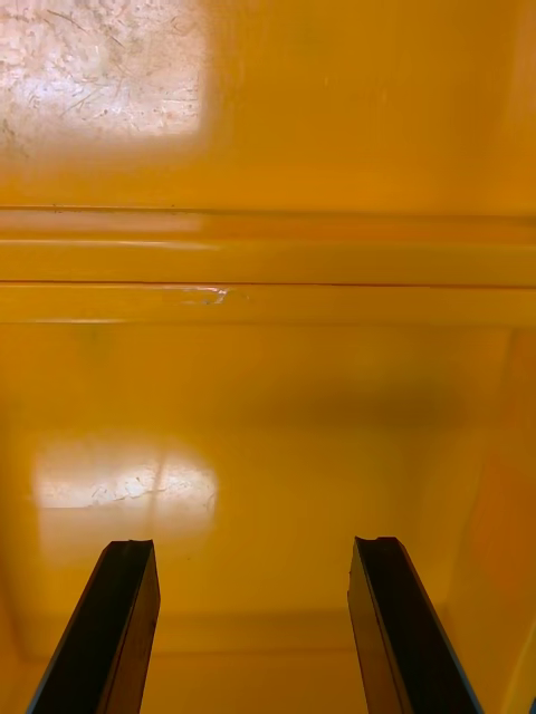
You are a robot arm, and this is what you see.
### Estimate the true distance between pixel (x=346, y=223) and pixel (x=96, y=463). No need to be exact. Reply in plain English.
Measured point to point, pixel (x=346, y=223) and pixel (x=96, y=463) are 0.19 m apart.

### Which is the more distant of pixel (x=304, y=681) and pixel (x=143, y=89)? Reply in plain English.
When pixel (x=304, y=681) and pixel (x=143, y=89) are compared by camera distance, the farther is pixel (x=304, y=681).

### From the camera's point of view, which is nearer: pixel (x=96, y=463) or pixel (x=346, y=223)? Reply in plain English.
Checking pixel (x=96, y=463) against pixel (x=346, y=223), the one with less depth is pixel (x=346, y=223).

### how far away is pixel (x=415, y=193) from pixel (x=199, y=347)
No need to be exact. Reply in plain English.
The vector from pixel (x=199, y=347) to pixel (x=415, y=193) has a length of 0.13 m.

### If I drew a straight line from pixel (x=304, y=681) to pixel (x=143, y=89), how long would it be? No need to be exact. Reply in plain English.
Between pixel (x=304, y=681) and pixel (x=143, y=89), the distance is 0.37 m.

